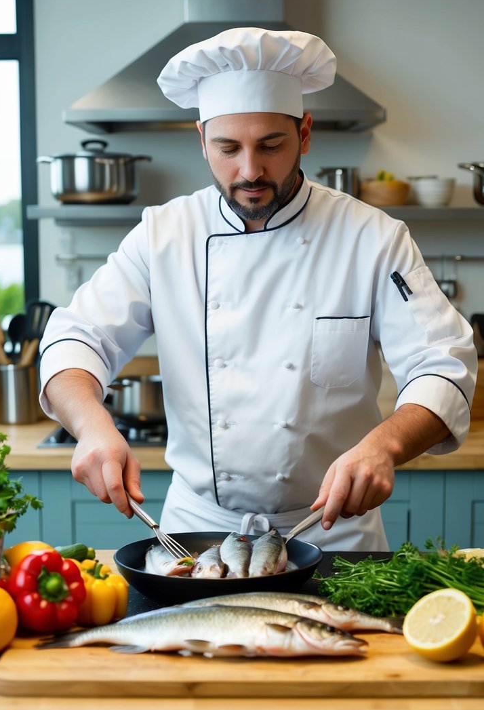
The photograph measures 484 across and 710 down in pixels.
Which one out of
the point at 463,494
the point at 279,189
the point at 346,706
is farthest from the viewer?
the point at 463,494

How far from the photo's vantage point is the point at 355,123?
10.2 feet

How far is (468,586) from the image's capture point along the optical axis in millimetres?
1283

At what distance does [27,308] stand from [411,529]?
59.9 inches

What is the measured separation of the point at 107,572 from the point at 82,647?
176mm

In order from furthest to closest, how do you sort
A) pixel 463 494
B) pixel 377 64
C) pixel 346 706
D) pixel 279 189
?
pixel 377 64, pixel 463 494, pixel 279 189, pixel 346 706

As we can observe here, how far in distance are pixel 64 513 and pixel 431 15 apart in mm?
2183

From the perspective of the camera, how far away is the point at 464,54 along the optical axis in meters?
3.27

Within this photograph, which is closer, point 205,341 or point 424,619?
point 424,619

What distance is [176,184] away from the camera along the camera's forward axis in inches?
131

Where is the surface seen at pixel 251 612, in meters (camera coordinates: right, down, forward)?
(0.01, 0.32, 1.13)

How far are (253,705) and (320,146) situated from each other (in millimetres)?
2577

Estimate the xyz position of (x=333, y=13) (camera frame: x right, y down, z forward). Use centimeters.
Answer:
(33, -125, 323)

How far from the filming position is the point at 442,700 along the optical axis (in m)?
1.07

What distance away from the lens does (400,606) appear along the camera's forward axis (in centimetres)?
127

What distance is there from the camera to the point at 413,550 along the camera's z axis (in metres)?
1.37

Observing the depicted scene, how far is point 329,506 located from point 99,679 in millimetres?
439

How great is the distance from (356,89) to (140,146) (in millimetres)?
875

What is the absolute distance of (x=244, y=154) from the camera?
1.67m

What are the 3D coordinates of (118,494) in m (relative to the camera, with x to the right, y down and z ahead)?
(-0.19, 0.22, 1.38)

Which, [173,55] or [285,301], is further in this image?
[173,55]

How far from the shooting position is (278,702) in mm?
1058

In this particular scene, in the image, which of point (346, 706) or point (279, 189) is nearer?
point (346, 706)
